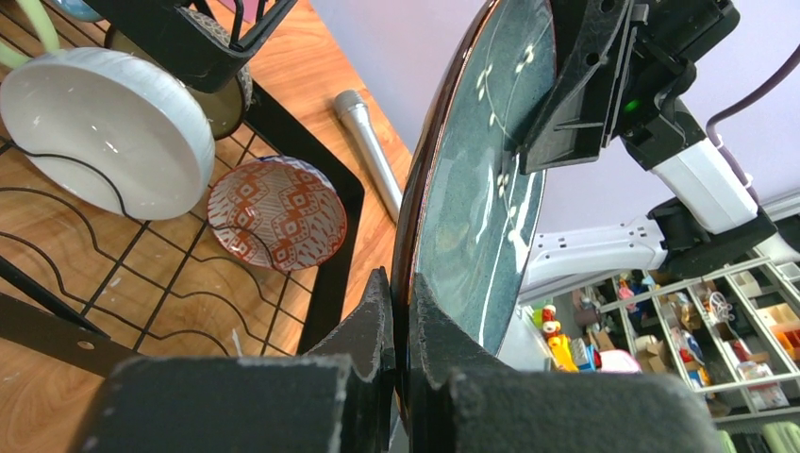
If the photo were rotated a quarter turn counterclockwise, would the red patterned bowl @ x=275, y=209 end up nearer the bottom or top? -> bottom
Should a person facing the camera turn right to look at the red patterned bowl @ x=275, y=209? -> yes
